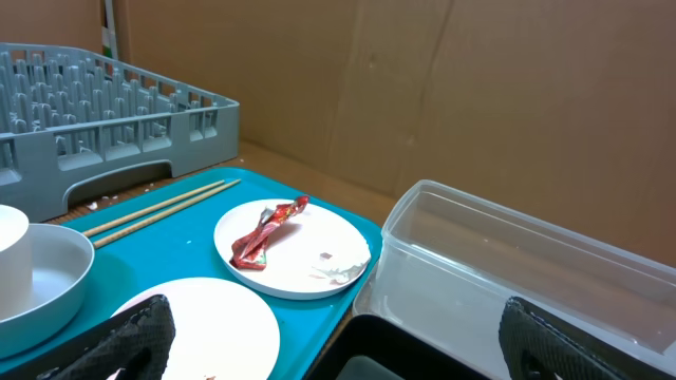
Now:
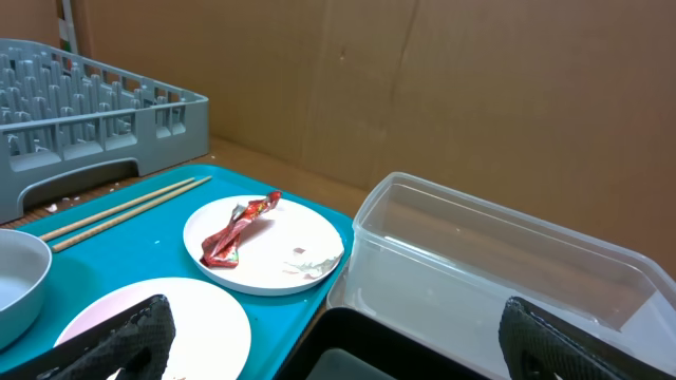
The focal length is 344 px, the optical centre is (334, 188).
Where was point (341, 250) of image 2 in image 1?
[368, 257]
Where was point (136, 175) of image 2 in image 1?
[170, 177]
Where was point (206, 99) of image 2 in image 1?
[237, 104]
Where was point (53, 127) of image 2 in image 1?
[97, 129]
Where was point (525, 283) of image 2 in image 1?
[557, 298]
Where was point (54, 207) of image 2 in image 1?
[94, 205]
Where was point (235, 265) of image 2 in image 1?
[262, 267]
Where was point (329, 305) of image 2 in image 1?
[355, 312]
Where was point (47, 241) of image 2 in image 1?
[88, 237]
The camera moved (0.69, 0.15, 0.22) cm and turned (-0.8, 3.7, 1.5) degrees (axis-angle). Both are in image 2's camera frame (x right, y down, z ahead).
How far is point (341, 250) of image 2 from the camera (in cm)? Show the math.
In image 1: (368, 257)
Lens distortion: small
Without the rotation = (368, 257) rotated by (0.8, -3.7, -1.5) degrees = (347, 251)
Disparity in x = 347 - 341 = 6 px, too small to triangulate
Depth by eye ≈ 41.6 cm
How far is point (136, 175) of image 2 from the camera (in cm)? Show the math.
In image 1: (170, 177)
Lens distortion: small
Without the rotation = (170, 177) rotated by (0.8, -3.7, -1.5) degrees = (141, 176)
Disparity in x = 141 - 136 = 5 px, too small to triangulate
Depth by eye ≈ 51.7 cm
